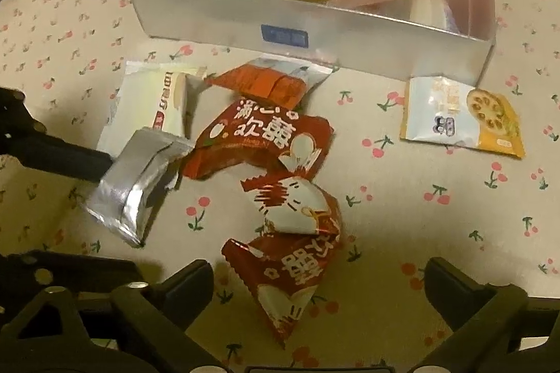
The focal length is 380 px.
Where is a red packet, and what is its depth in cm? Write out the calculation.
Pixel: (282, 270)
Edges: (224, 245), (314, 292)
Apparent span = sqrt((314 - 224)^2 + (292 - 245)^2) = 102 px
Physical span: about 4.1 cm
Depth = focal length * physical span / apparent span = 380 * 4.1 / 102 = 15.3 cm
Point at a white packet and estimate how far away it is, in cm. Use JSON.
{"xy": [151, 99], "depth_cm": 20.9}
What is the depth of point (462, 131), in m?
0.200
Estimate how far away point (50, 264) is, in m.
0.114
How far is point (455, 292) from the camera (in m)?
0.105
